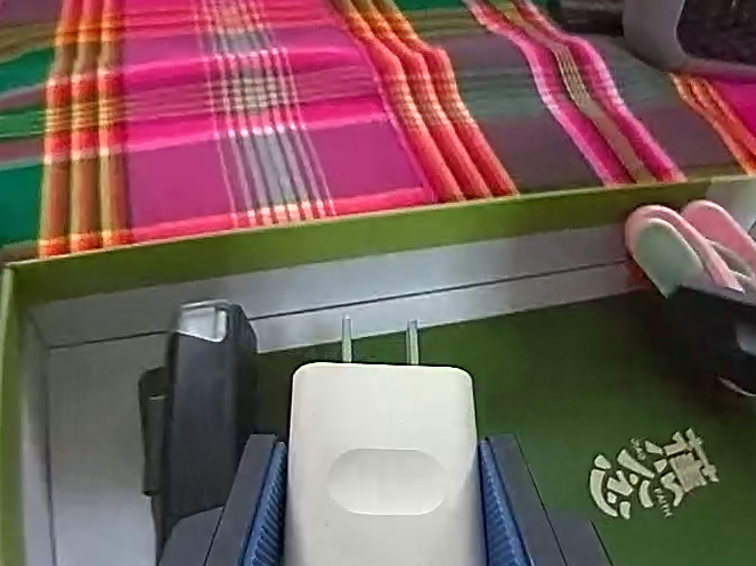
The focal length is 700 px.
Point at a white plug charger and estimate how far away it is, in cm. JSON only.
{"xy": [380, 524], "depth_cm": 9.3}
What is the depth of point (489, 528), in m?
0.09
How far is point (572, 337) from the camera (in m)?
0.19
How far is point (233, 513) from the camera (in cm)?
8.8
